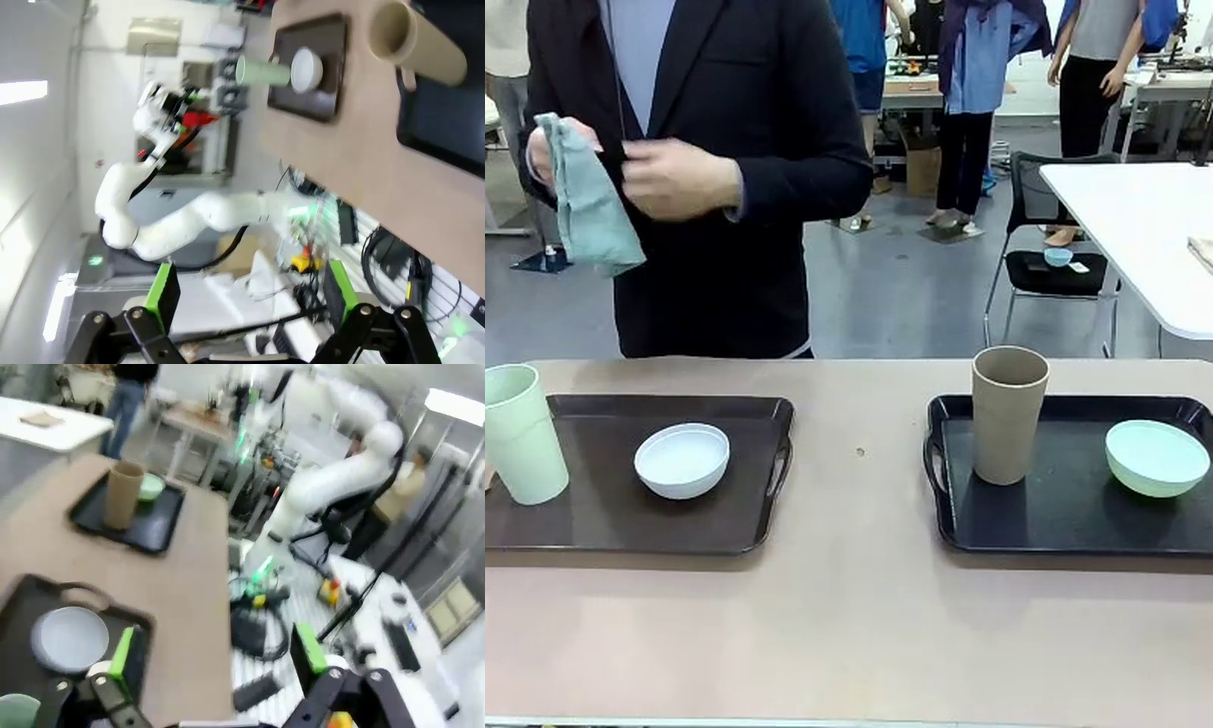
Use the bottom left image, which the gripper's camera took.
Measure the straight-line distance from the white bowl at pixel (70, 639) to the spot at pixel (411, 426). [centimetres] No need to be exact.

509

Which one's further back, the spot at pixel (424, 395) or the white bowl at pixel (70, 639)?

spot at pixel (424, 395)

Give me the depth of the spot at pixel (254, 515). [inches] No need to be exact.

106

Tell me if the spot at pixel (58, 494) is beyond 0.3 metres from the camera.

yep

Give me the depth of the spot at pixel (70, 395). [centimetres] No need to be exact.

307

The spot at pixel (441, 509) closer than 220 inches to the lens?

yep

